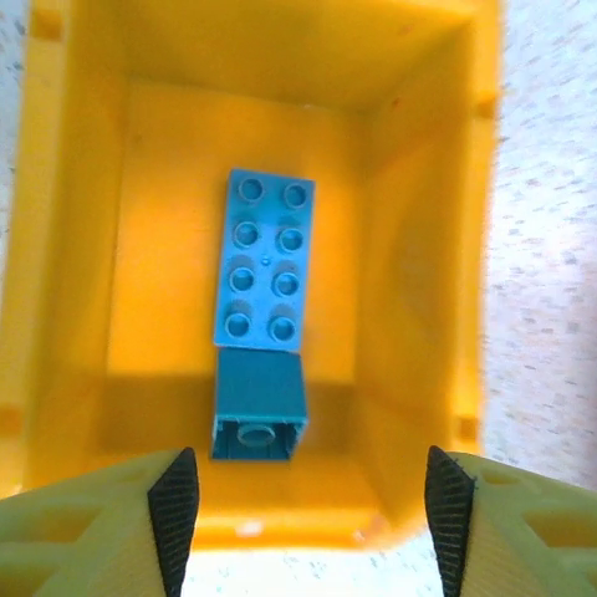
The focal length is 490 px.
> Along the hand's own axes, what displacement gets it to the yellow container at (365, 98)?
right by 19 millimeters, up by 57 millimeters and forward by 131 millimeters
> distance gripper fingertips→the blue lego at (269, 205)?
106 millimeters
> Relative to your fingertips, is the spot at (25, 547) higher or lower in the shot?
lower
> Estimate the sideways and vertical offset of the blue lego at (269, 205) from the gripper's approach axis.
left by 16 millimeters and up by 23 millimeters
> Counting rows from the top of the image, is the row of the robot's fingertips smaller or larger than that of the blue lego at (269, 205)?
larger
